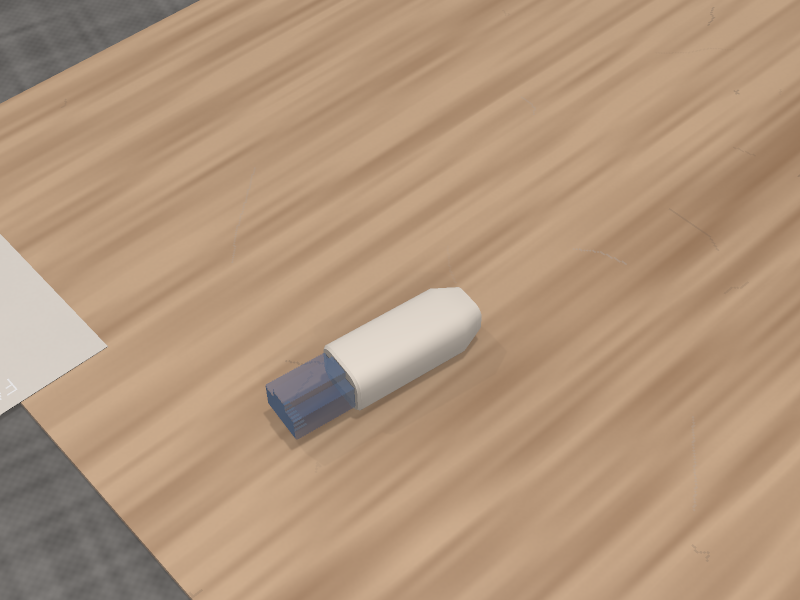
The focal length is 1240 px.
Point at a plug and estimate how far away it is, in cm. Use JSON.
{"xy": [375, 359], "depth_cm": 26.0}
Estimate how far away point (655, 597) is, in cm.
23.9
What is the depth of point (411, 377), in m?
0.27
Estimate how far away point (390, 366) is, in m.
0.26
